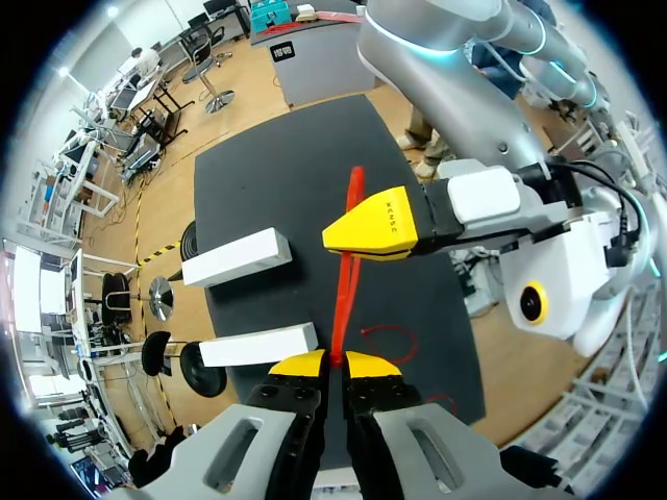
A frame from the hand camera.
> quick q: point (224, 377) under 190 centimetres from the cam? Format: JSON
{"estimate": true}
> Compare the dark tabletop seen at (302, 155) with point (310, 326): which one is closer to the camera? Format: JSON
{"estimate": "point (310, 326)"}
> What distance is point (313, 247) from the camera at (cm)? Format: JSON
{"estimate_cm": 56.6}
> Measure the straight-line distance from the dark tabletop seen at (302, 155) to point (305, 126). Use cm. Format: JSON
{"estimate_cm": 12.8}
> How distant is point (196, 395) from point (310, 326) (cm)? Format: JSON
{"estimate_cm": 162.9}
